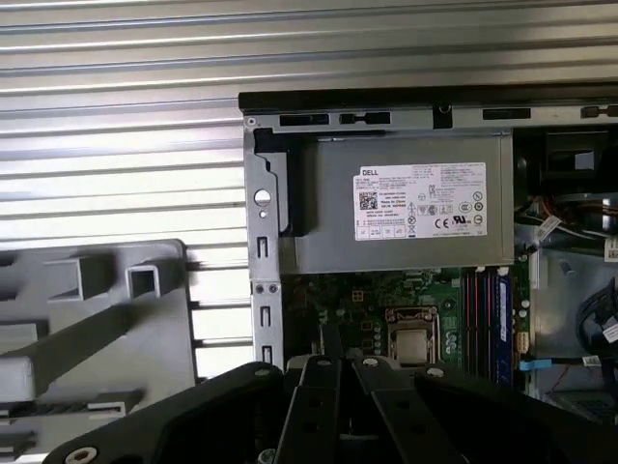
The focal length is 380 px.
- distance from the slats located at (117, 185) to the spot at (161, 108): 8.7 cm
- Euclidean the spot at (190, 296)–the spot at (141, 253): 6.3 cm
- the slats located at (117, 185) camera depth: 37.5 cm
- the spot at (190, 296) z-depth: 38.2 cm
